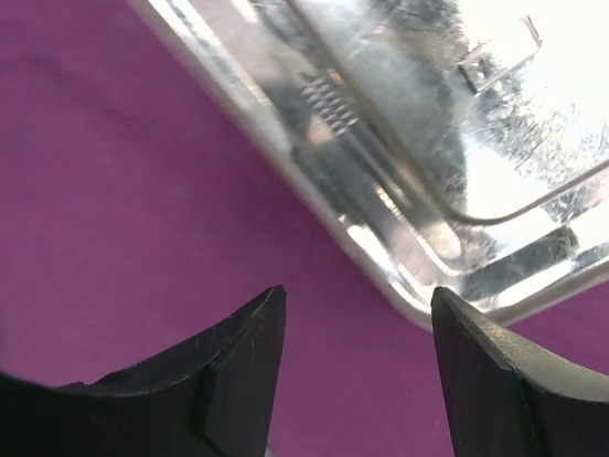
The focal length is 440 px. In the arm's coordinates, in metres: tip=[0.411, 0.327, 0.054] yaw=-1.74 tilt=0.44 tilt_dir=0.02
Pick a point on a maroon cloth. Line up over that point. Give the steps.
Maroon cloth: at (148, 221)
Spot straight below the gripper: (366, 250)
Offset right in the picture ≈ -0.094 m
Offset up in the picture ≈ 0.009 m
Picture right, in the arm's axes = (cos(yaw), sin(yaw)) = (cos(-1.74), sin(-1.74)) = (-0.168, -0.986)
Picture up, in the arm's axes = (-sin(yaw), cos(yaw)) = (0.986, -0.168)
Move = offset right · picture right + offset up · picture up = -0.094 · (-0.168, -0.986) + 0.009 · (0.986, -0.168) = (0.025, 0.091) m
Target = tip + move = (0.411, 0.327) + (0.025, 0.091) = (0.436, 0.418) m
Distance to move = √(0.025² + 0.091²) = 0.094 m
Lined up before the move (within 0.02 m)? 0.094 ≥ 0.02, so no
